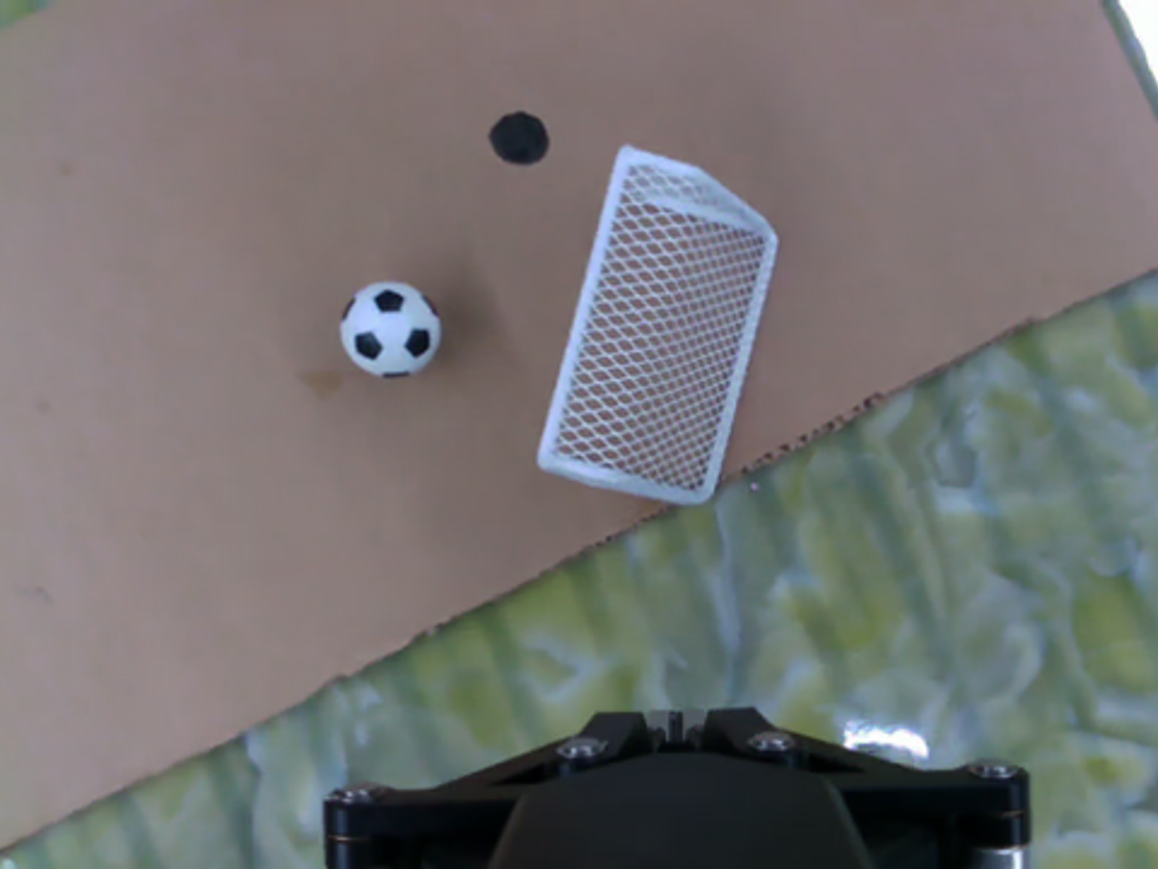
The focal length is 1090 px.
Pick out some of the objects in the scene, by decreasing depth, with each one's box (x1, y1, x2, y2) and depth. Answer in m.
- white toy soccer goal: [538, 147, 777, 505]; 0.399 m
- small soccer ball: [340, 282, 441, 377]; 0.395 m

